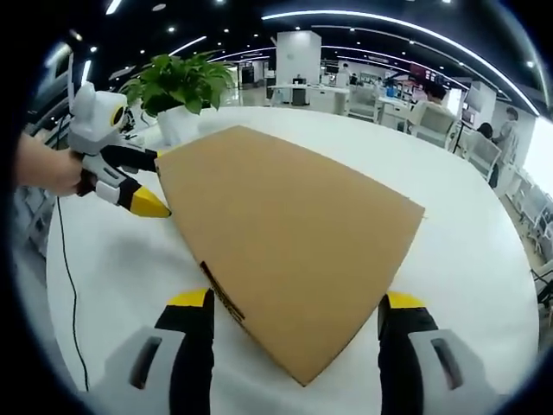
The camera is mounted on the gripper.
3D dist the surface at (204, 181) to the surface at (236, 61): 6.684m
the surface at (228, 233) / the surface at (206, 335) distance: 0.061m
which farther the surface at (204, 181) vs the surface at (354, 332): The surface at (204, 181)
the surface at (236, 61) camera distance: 4.329m
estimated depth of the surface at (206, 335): 0.071m
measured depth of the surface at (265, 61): 4.293m
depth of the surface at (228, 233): 0.102m
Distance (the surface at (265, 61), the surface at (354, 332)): 6.430m
